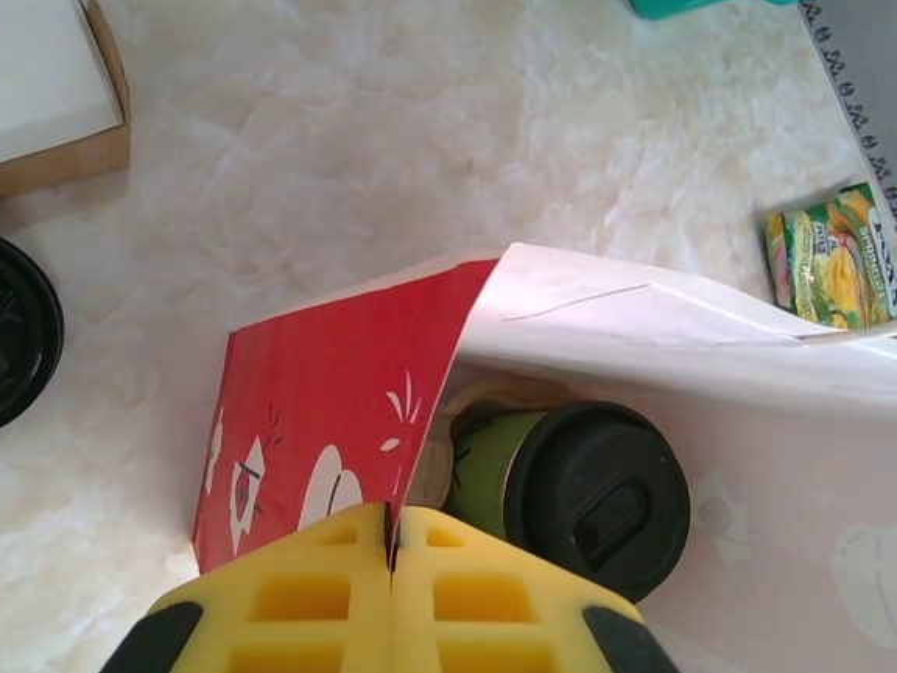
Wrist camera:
(1) Starting from the centre of the picture, which direction leads away from the takeout coffee, left or right?
Solution: Left.
(2) Swiping the takeout coffee toward the gripper: left or right, from the camera's view?
Solution: Left.
